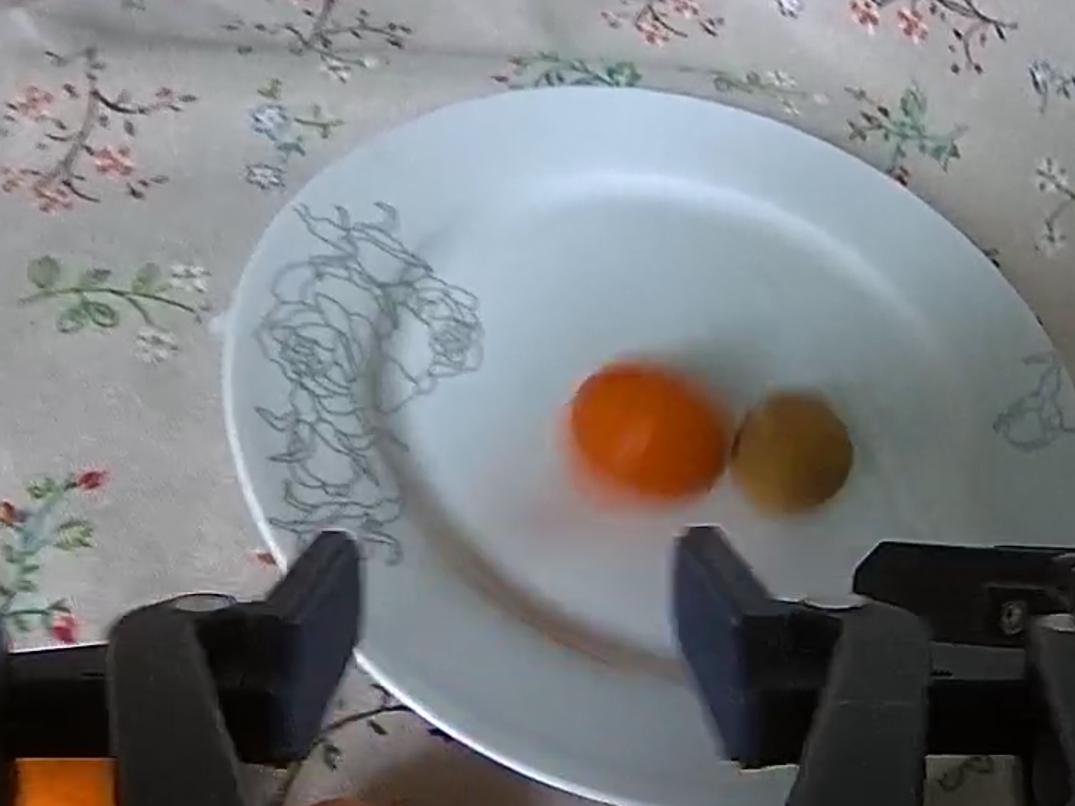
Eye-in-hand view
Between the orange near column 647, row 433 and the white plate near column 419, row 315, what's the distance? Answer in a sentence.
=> The distance separating the orange near column 647, row 433 and the white plate near column 419, row 315 is roughly 2.5 inches.
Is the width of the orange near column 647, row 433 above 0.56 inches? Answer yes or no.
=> Yes.
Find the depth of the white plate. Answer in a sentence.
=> Looking through the camera, the white plate is about 9.9 inches away.
